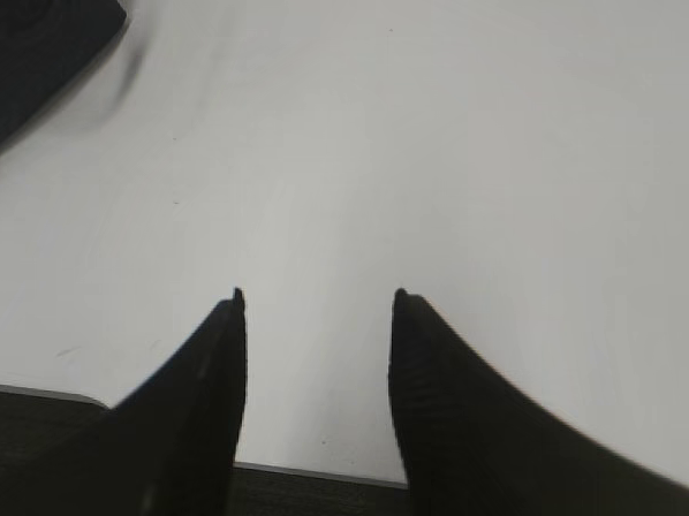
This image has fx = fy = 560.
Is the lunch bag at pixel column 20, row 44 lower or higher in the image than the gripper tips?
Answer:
higher
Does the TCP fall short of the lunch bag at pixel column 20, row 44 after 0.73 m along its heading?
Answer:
no
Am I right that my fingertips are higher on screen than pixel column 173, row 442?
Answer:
yes
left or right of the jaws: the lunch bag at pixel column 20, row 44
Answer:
left
